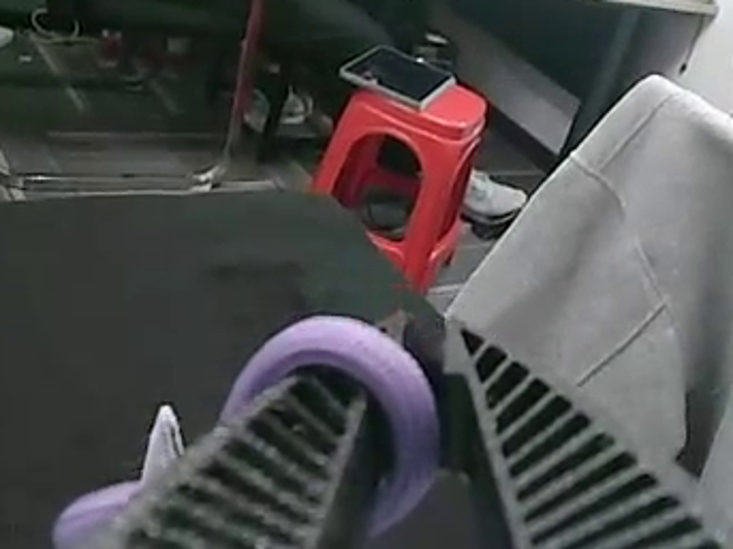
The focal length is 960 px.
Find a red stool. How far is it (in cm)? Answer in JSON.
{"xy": [441, 133], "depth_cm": 187.9}
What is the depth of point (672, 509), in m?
0.10
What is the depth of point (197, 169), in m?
2.24
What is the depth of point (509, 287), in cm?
84.3
